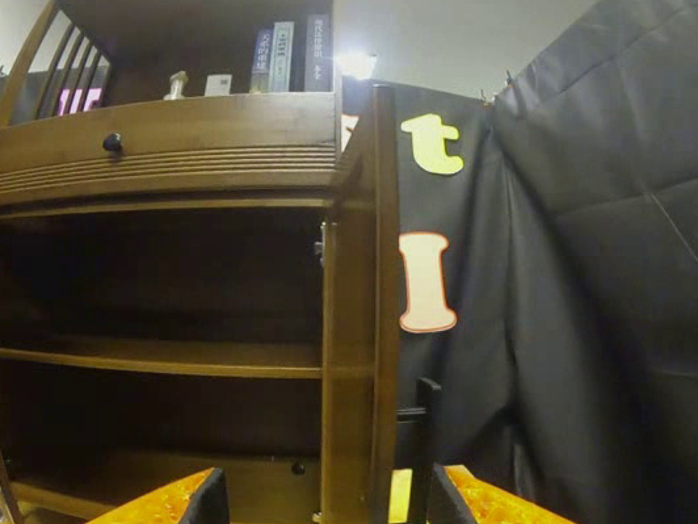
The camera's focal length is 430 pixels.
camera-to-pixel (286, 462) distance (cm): 77.3
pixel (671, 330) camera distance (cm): 63.2
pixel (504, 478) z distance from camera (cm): 114.1
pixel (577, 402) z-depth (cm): 91.0
